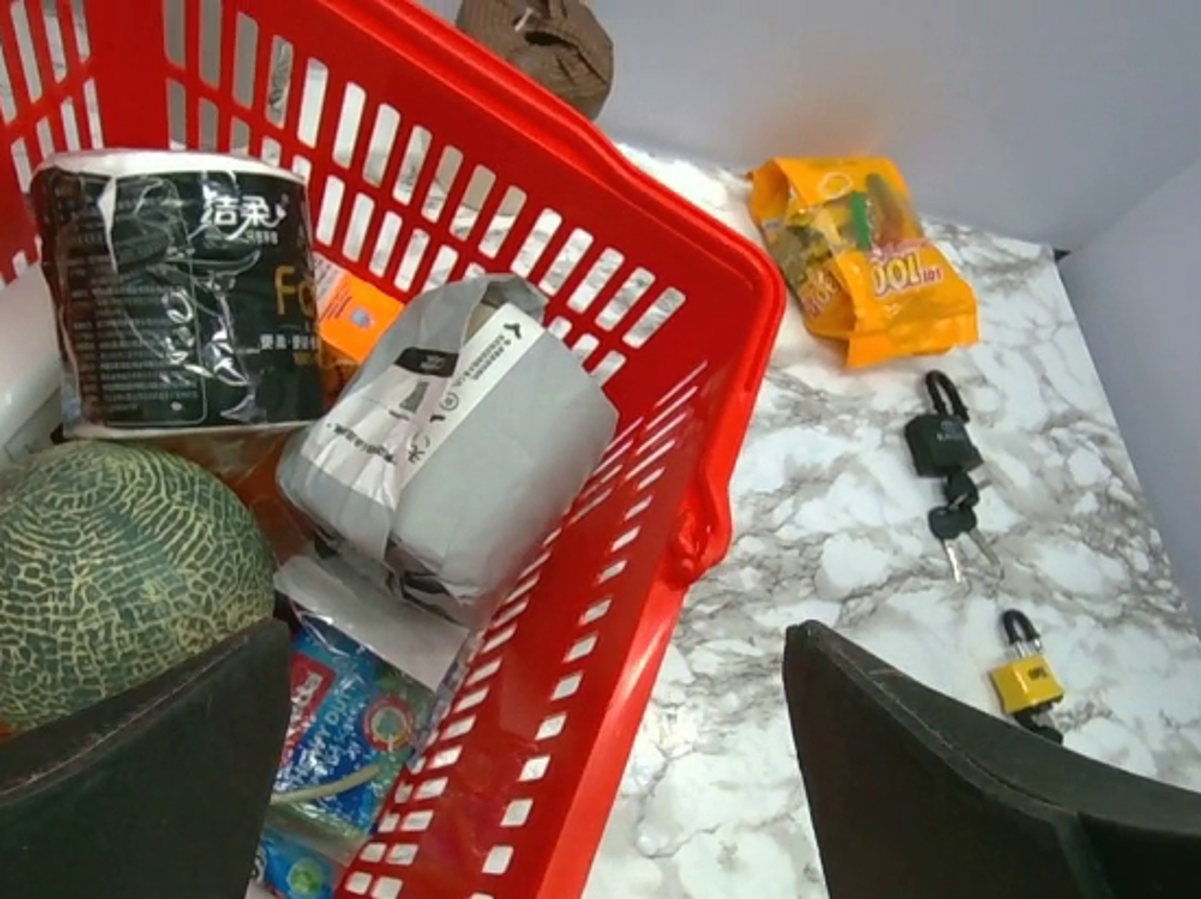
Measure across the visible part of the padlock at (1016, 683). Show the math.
Physical size ≈ 4.2 cm
Edges: (999, 691), (1049, 669)
Apparent size = sqrt((1049 - 999)^2 + (691 - 669)^2) = 55 px
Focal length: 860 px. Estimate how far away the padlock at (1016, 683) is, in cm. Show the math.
Distance = focal length * physical size / apparent size = 860 * 4.2 / 55 = 65.7 cm
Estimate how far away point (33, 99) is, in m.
0.337
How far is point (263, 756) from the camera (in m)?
0.135
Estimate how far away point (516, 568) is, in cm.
37.1
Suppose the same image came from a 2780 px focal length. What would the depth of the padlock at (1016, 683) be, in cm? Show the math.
Distance = focal length * physical size / apparent size = 2780 * 4.2 / 55 = 212.3 cm
